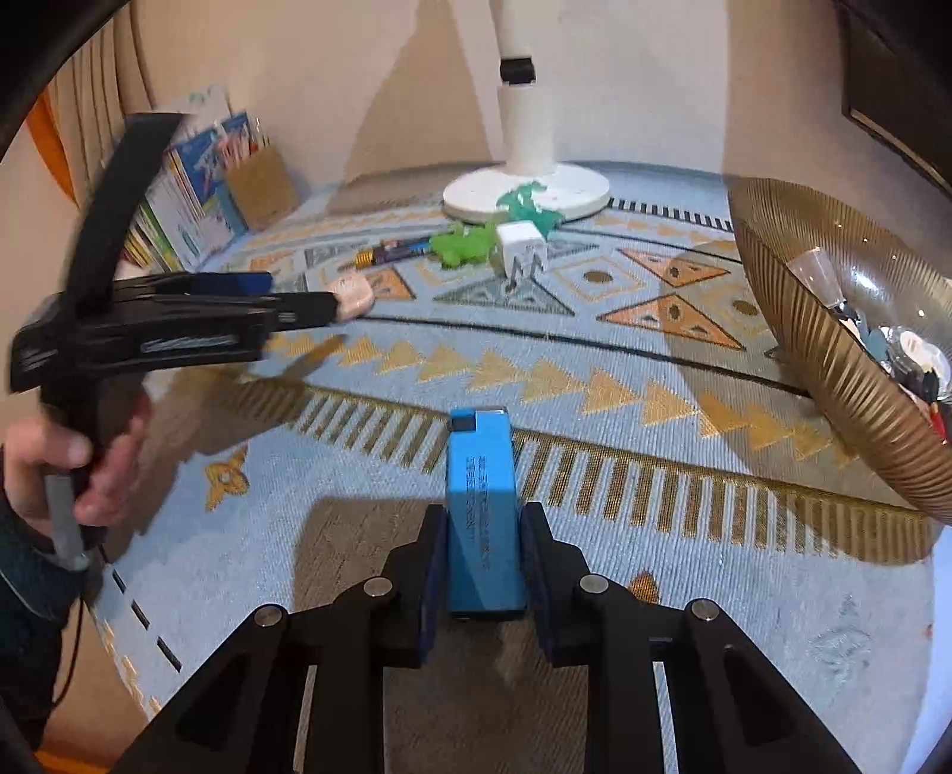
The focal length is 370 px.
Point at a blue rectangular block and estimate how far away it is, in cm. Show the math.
Pixel: (483, 505)
Endpoints: (448, 514), (518, 512)
Size in the image = √((518 - 448)² + (514 - 512)²) = 70 px
True size ≈ 2.3 cm
Depth = focal length · true size / size in the image = 370 · 2.3 / 70 = 12.2 cm
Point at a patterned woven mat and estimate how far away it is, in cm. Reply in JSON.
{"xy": [595, 368], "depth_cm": 16.5}
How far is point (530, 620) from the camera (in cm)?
10.8
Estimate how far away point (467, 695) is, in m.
0.095
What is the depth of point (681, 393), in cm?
15.0
